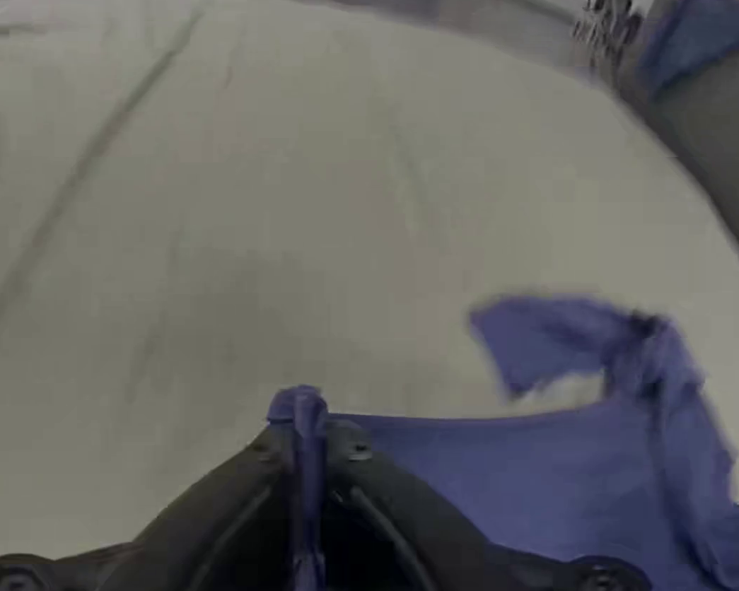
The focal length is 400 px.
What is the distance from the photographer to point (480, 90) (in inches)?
28.04

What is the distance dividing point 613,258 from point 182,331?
54.5 cm

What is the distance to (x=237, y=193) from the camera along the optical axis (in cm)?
37.9

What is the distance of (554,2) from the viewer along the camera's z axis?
5627 millimetres

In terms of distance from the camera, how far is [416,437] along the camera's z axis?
0.292 metres

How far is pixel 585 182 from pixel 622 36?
4644mm

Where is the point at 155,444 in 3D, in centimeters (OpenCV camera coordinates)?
(-14.0, 10.5, 23.6)

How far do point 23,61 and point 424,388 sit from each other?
0.770m

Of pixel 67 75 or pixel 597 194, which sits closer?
pixel 67 75

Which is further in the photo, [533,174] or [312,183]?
[533,174]

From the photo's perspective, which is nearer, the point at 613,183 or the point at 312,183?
the point at 312,183

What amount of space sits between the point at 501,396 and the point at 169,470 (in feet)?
0.877

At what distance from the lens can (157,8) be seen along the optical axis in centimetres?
62.3

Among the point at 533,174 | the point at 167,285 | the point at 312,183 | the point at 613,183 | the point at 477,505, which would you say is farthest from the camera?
the point at 613,183

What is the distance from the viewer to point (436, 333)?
357 millimetres

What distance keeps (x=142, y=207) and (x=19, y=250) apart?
12.8 cm

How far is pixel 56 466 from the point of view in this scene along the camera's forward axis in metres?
0.201

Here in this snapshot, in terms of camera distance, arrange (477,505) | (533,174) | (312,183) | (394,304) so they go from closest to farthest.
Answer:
1. (477,505)
2. (394,304)
3. (312,183)
4. (533,174)

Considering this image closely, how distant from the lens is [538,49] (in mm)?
3442

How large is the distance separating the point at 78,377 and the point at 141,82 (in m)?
0.434

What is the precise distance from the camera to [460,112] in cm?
62.4

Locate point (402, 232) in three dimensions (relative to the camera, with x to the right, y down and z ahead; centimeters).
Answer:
(3.4, -6.5, 41.3)

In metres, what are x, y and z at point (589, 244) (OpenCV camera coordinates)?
(0.306, -0.061, 0.508)
